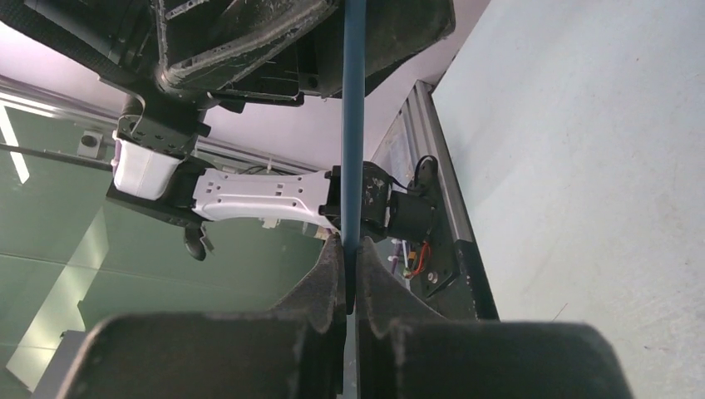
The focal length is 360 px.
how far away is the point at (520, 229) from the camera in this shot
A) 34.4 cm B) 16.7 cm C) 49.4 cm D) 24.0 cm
A
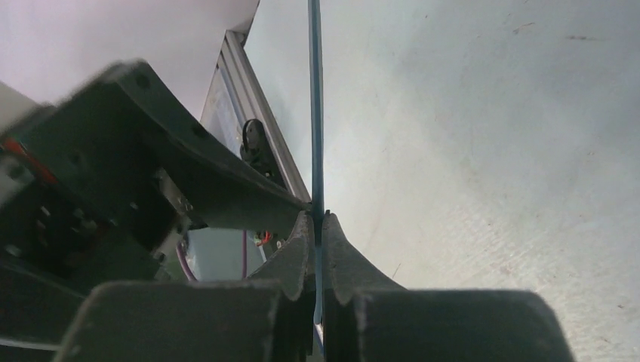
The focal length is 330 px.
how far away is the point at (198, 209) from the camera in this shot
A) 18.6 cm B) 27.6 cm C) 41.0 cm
A
